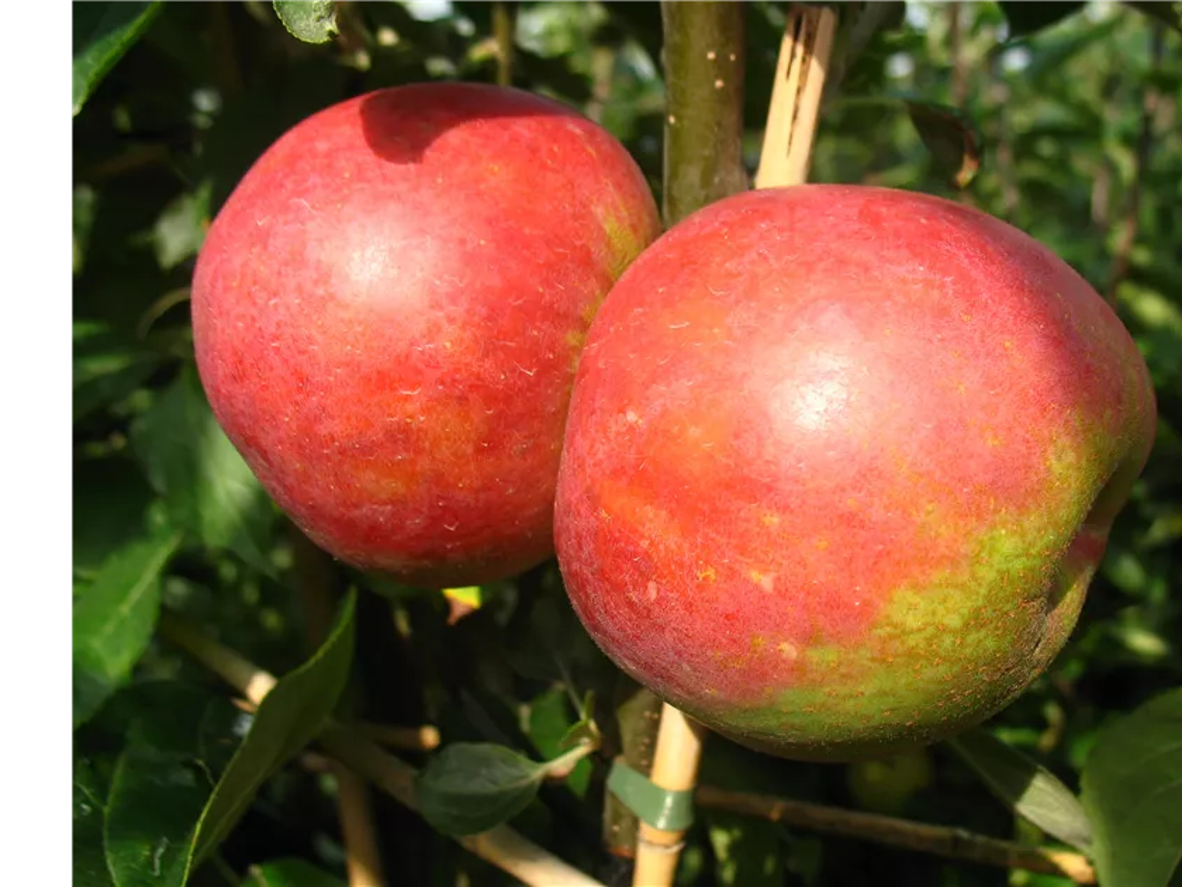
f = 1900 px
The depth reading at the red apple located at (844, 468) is 9.3 in.
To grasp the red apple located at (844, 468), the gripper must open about 3.0 in.
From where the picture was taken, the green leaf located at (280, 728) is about 11.6 in away.
